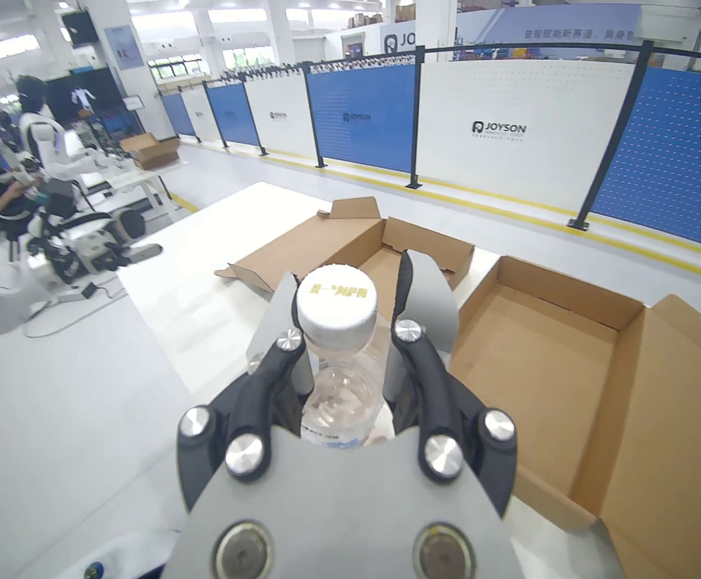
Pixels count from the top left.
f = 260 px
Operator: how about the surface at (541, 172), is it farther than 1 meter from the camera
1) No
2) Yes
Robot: 2)
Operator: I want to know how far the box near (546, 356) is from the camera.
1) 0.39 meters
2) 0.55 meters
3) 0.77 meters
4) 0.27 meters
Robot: 1)
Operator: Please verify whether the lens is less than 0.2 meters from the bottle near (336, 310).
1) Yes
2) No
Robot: 1)
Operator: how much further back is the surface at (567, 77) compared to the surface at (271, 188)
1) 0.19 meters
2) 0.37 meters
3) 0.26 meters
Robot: 2)
